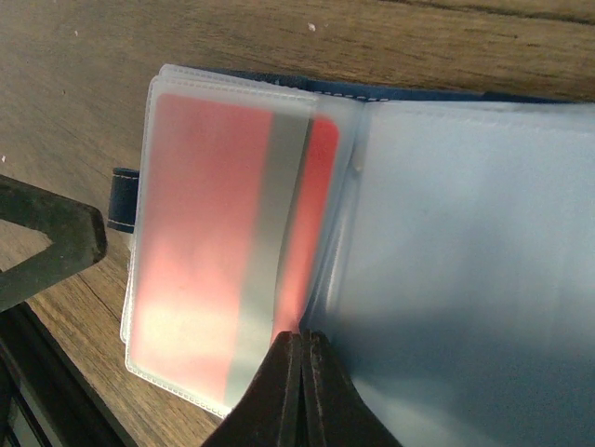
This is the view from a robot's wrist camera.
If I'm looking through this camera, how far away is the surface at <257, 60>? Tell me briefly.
Along the camera's viewing axis, the surface at <257, 60> is 11.1 cm out.
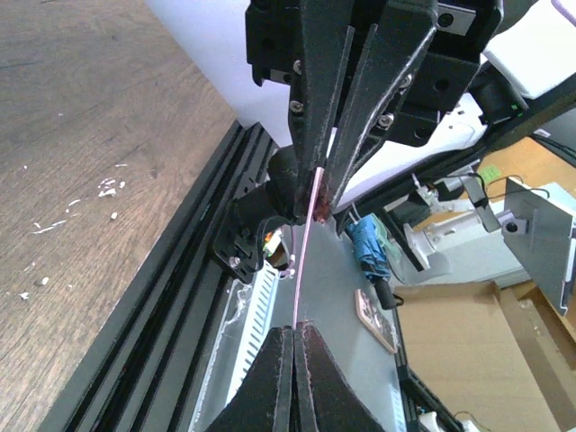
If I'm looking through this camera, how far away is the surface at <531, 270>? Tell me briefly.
Along the camera's viewing axis, the surface at <531, 270> is 76.2 cm out.
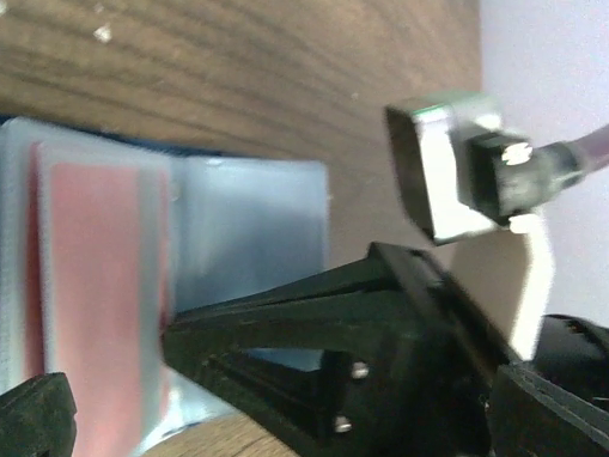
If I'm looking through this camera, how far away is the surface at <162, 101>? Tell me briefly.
Along the camera's viewing axis, the surface at <162, 101> is 16.7 cm out.
